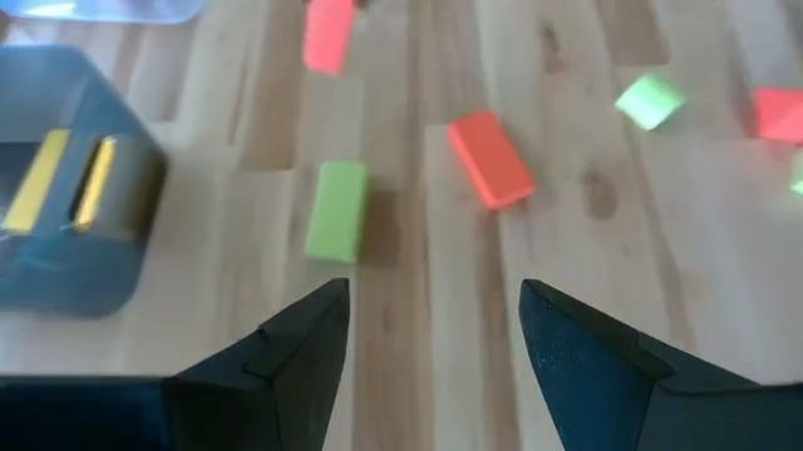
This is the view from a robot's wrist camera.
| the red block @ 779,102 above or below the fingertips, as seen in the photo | Above. |
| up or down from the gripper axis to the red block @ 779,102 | Up. |
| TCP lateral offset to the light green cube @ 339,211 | Left: 49 millimetres. |
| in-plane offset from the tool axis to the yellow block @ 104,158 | Left: 172 millimetres, then up: 17 millimetres. |
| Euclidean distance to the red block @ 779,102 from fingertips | 278 millimetres. |
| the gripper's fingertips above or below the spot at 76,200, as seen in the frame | Below. |
